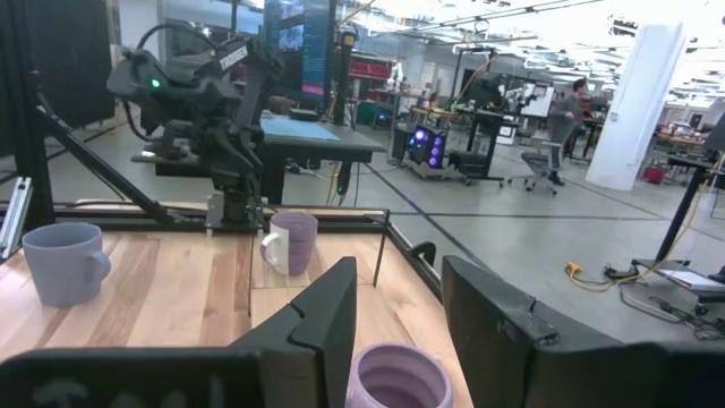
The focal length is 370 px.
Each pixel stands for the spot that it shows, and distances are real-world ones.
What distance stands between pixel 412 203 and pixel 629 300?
75.93 inches

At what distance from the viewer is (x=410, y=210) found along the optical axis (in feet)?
11.561

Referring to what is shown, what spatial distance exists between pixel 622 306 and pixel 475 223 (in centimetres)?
132.9

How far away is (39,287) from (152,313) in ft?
0.503

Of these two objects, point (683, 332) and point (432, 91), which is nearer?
point (683, 332)

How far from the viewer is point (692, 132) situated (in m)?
5.048

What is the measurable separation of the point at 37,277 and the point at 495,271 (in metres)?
2.567

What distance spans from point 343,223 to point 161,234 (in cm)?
40.5

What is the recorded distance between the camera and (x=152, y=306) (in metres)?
0.535

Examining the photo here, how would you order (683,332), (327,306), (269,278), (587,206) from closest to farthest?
(327,306), (269,278), (683,332), (587,206)

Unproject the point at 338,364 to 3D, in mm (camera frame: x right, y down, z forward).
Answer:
(-5, 33, 76)

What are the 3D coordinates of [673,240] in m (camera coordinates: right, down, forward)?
(2.271, 0.253, 2.662)

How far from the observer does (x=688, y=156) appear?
8.266 feet

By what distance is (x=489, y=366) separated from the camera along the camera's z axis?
7.4 cm

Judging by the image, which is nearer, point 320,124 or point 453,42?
point 320,124

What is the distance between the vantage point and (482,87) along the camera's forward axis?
4546 millimetres

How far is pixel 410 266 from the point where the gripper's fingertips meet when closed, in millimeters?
673

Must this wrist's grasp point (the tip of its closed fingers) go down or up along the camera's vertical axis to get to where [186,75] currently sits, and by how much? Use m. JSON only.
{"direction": "up", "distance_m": 0.212}

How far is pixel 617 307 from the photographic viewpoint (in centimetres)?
235.9

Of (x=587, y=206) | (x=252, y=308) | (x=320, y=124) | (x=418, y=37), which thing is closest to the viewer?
(x=252, y=308)

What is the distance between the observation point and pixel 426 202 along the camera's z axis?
383.1cm

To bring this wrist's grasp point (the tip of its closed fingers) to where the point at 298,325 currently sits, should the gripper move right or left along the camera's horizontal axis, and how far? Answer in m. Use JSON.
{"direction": "left", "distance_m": 0.022}

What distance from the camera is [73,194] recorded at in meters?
2.701

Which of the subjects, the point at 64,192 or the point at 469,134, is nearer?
the point at 64,192

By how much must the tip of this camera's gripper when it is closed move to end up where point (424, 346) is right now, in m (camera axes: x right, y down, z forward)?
(0.080, 0.190, 0.435)

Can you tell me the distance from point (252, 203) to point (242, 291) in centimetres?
26.7

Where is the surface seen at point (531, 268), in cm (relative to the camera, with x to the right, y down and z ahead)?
(125.9, 46.2, 273.8)
